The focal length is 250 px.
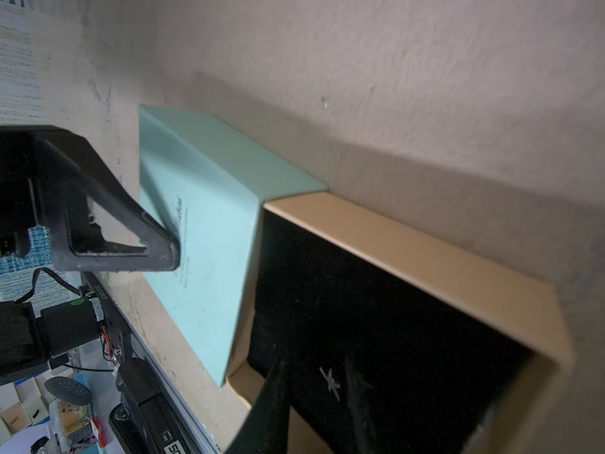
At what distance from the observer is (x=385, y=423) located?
2.49 inches

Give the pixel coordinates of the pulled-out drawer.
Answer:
[410, 252]

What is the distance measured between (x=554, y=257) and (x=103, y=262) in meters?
0.183

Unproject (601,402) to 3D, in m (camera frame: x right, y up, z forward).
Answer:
(0.077, -0.042, 0.061)

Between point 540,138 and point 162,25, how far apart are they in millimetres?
205

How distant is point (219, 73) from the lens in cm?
13.5

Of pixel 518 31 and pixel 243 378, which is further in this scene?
pixel 243 378

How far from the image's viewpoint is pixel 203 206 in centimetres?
10.2

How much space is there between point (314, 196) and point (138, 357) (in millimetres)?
378

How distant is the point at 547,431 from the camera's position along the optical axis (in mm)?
70

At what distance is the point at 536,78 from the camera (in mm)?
58

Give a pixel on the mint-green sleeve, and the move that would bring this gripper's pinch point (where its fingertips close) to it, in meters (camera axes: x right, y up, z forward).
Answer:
(210, 220), offset (-0.041, 0.052, 0.005)

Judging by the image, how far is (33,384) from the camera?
0.759m

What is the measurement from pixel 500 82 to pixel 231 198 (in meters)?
0.084

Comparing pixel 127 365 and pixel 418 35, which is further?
pixel 127 365

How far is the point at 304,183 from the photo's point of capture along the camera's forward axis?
9.8cm

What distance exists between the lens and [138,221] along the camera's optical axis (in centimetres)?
12.2

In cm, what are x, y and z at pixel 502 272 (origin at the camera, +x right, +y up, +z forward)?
(5.4, -1.1, 6.5)
